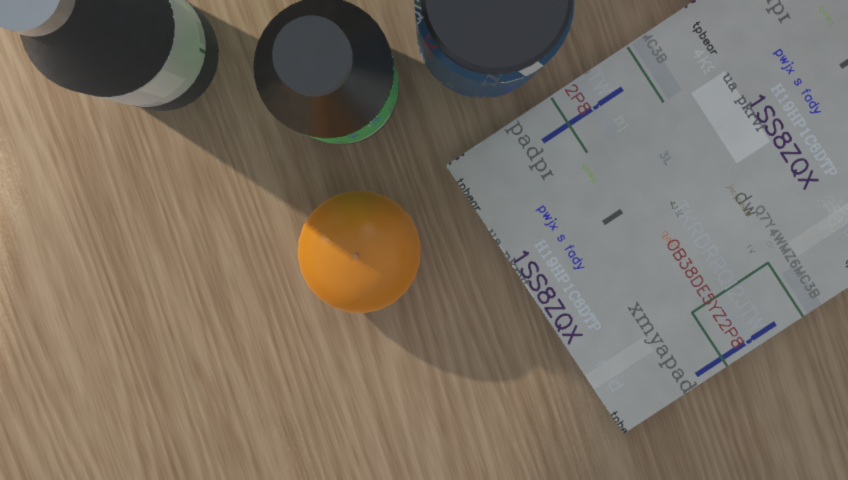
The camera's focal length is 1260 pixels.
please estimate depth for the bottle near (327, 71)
48.1 centimetres
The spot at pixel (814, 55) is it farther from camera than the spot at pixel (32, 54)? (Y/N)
Y
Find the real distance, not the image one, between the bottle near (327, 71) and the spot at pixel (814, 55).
29.1 centimetres
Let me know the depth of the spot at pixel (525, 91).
65.7 centimetres
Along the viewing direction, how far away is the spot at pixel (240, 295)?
66.3 centimetres
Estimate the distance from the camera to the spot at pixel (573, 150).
64.9 centimetres
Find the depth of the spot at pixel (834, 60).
64.6 centimetres
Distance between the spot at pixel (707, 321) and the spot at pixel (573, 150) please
11.3 centimetres
